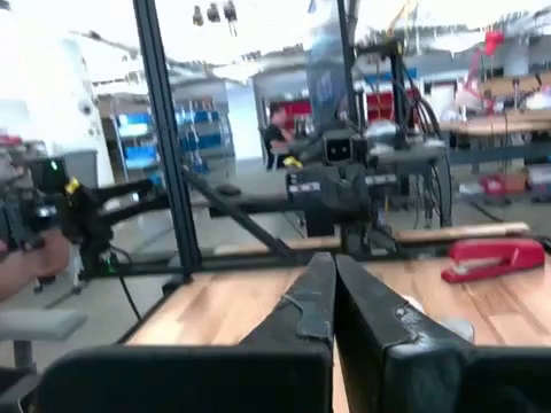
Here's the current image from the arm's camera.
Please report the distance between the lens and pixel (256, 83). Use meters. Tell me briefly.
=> Pixel (256, 83) is at a depth of 4.54m.
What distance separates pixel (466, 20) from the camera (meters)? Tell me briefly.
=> Pixel (466, 20) lies at roughly 3.81m from the camera.
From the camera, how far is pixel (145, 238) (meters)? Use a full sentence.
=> From where the picture was taken, pixel (145, 238) is about 3.62m away.
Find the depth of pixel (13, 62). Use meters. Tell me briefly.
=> The camera's distance to pixel (13, 62) comes out to 3.71m.
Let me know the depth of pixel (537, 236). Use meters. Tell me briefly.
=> Measured from the camera, pixel (537, 236) is 0.70m away.
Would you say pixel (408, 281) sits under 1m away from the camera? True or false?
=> True.
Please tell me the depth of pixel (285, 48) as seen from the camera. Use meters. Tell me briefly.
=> The distance between the lens and pixel (285, 48) is 4.35m.
